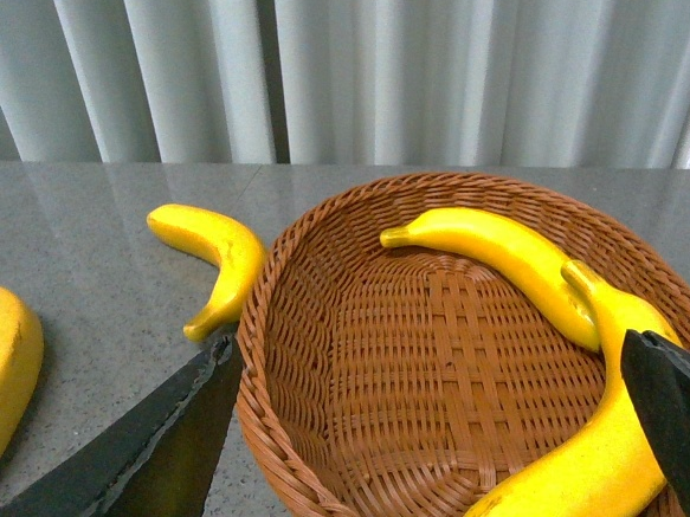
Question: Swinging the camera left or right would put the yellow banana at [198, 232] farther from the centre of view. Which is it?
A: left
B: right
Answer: B

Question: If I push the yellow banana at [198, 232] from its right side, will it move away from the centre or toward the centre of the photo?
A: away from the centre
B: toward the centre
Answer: A

